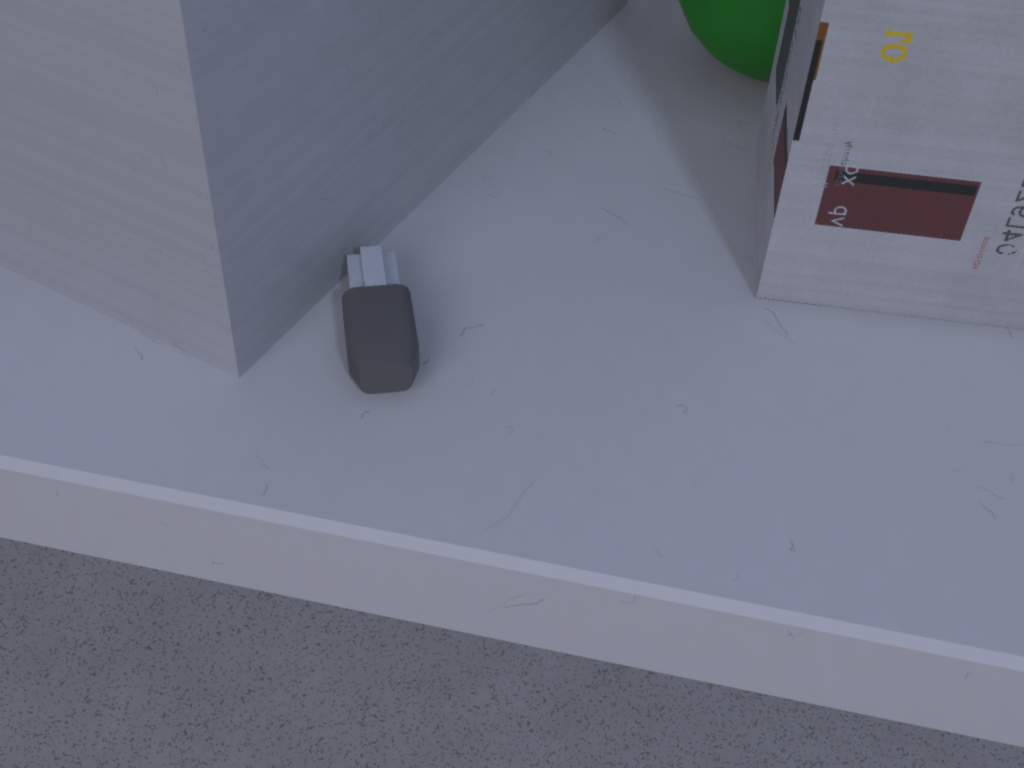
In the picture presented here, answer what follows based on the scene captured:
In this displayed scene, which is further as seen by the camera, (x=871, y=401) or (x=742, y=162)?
(x=742, y=162)

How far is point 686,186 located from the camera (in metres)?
0.354

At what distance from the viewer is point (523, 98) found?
377mm

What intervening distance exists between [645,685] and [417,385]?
0.816 meters

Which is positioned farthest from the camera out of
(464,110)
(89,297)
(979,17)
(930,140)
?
(464,110)

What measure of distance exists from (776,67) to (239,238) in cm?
15.2

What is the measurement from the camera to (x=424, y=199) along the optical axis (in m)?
0.346

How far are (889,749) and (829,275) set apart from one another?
816 millimetres

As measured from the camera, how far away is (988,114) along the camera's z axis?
0.911 feet

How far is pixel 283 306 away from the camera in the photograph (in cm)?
30.2

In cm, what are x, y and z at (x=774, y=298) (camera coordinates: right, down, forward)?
(6.5, -2.1, 32.2)

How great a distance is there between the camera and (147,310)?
0.299 meters

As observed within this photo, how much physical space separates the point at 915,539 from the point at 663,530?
0.053 metres

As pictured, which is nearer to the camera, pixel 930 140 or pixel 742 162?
pixel 930 140

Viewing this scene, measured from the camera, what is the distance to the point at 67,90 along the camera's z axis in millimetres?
262

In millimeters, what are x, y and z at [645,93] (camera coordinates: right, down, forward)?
(39, -86, 385)

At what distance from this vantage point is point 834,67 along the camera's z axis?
275mm
